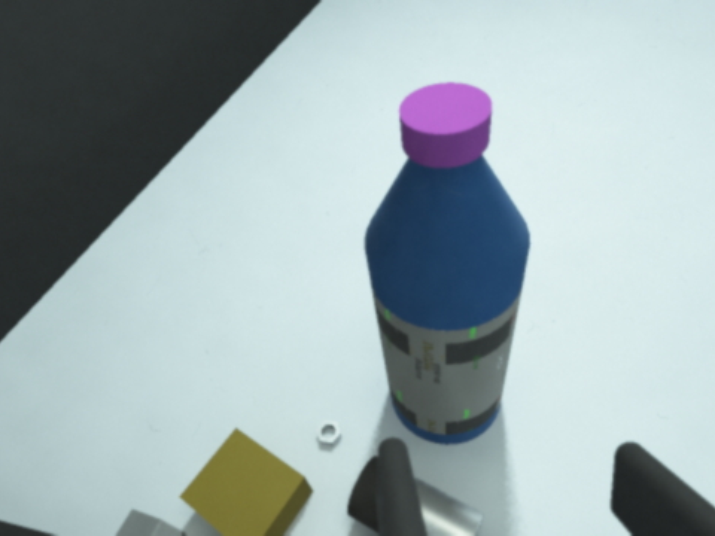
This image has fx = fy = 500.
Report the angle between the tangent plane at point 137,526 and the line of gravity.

47°

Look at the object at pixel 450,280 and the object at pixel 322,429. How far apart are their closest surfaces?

3.5cm

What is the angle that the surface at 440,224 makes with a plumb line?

28°

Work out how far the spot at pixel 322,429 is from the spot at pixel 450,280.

16.0cm

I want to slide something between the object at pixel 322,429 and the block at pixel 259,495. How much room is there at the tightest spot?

2.4cm

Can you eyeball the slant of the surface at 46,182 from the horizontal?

90°

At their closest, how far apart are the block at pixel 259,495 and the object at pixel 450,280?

6.4cm

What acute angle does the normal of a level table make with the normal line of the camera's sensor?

41°

